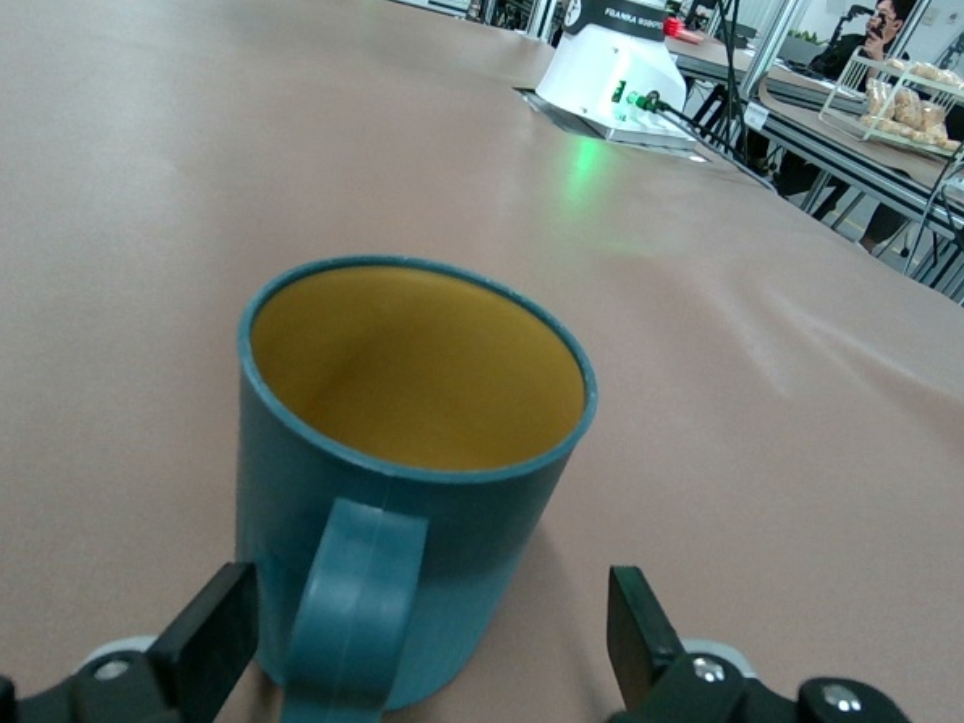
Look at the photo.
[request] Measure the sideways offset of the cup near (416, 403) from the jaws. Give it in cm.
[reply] My estimate is 0.7 centimetres left.
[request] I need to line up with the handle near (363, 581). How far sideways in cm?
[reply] Just about 0.8 centimetres left.
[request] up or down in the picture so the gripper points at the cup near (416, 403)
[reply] Go up to aim at the cup near (416, 403).
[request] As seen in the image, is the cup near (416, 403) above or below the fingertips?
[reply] The cup near (416, 403) appears above the fingertips in the image.
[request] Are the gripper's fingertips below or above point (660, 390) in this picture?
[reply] In the picture, the gripper's fingertips are below point (660, 390).
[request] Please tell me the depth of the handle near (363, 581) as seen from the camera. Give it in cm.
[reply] I'd estimate 10.5 centimetres.
